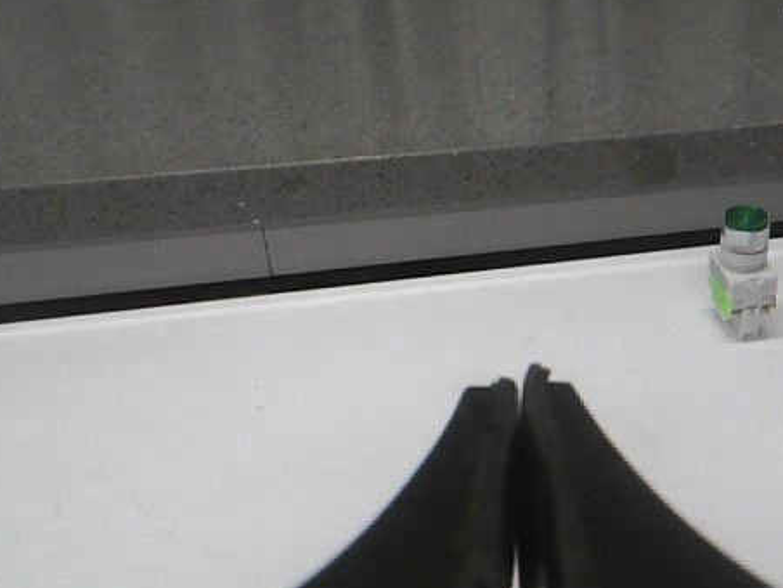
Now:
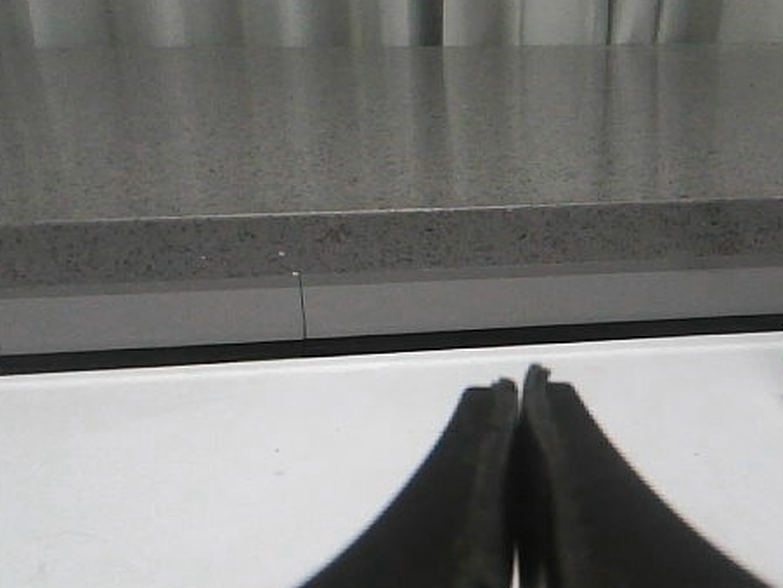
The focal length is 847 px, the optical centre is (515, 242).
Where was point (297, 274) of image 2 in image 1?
[258, 221]
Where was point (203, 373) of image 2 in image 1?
[179, 316]
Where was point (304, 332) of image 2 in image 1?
[270, 270]
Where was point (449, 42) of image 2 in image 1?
out of view
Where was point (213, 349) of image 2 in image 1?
[185, 290]
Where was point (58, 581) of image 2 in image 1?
[73, 521]
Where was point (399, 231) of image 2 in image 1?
[352, 177]
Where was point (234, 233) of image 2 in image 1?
[195, 187]
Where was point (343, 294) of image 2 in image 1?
[304, 235]
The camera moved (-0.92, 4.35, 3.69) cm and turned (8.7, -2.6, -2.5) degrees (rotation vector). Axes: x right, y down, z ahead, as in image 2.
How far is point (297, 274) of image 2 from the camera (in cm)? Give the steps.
Same point in image 1: (258, 221)
Lens distortion: small
Corrected for the turn = (258, 221) rotated by (-8.7, 2.6, 2.5) degrees = (296, 339)
Parallax in y = 339 − 274 = 65 px
Pixels from centre = 339 − 242 = 97 px
Depth = (focal length × move down − pixels from centre × move ahead) ÷ parallax = (847 × 4.35 − 97 × 3.69) ÷ 65 = (3684.45 − 357.93) ÷ 65 = 3326.52 ÷ 65 = 51.2 cm
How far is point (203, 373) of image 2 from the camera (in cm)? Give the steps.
Same point in image 1: (179, 316)
Lens distortion: small
Corrected for the turn = (179, 316) rotated by (-8.7, 2.6, 2.5) degrees = (210, 432)
Parallax in y = 432 − 373 = 59 px
Pixels from centre = 432 − 242 = 190 px
Depth = (focal length × move down − pixels from centre × move ahead) ÷ parallax = (847 × 4.35 − 190 × 3.69) ÷ 59 = (3684.45 − 701.1) ÷ 59 = 2983.35 ÷ 59 = 50.6 cm
